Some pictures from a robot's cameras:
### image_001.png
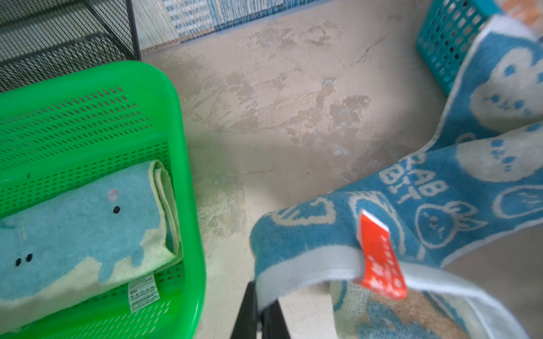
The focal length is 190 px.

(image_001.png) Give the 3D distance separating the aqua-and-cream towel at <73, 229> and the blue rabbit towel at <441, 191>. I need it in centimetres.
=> 42.6
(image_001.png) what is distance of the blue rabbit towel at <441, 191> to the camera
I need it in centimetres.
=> 20.7
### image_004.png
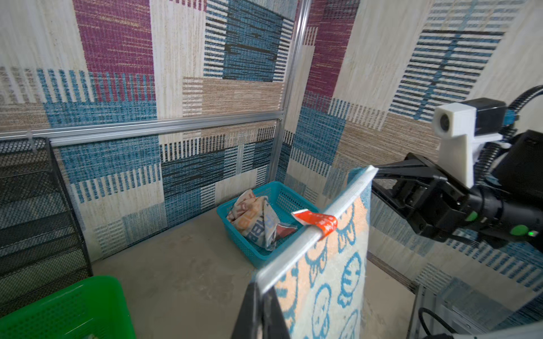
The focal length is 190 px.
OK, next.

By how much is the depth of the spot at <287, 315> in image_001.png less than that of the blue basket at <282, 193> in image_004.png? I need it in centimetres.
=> 67.4
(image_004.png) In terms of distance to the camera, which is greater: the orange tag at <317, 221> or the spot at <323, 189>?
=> spot at <323, 189>
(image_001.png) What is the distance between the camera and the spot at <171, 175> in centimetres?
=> 25.7
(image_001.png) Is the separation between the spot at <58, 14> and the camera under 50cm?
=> Yep.
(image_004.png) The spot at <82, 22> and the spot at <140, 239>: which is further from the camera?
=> spot at <140, 239>
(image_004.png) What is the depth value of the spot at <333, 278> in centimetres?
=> 14.7
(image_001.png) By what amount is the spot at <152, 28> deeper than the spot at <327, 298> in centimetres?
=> 10.4
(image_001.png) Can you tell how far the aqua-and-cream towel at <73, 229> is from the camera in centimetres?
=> 22.9
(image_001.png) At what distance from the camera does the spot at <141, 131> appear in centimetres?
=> 26.6
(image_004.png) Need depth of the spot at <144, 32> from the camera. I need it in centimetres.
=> 44.5
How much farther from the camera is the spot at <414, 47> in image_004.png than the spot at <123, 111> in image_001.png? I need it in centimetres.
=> 31.2
